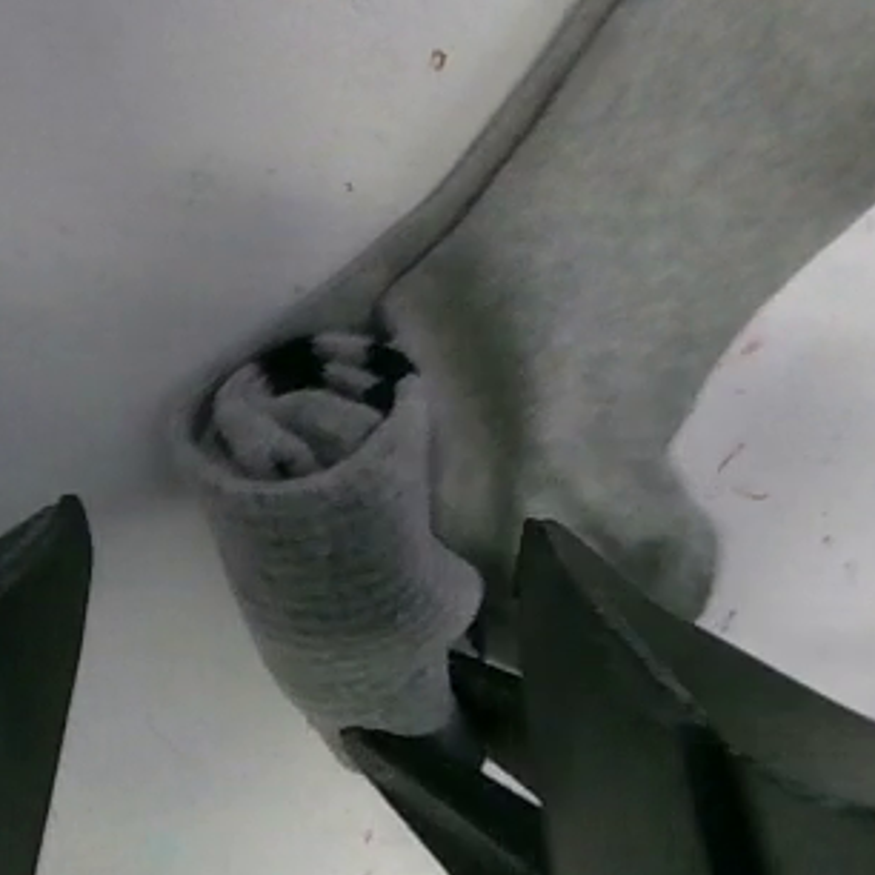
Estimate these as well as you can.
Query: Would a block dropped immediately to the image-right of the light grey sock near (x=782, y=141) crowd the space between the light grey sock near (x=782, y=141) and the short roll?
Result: no
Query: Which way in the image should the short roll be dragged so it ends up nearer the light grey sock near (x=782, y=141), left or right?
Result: right
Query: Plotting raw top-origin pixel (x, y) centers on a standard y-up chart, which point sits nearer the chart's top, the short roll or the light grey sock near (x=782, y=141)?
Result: the short roll
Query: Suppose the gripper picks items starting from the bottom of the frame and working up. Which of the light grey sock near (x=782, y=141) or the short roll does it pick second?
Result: the light grey sock
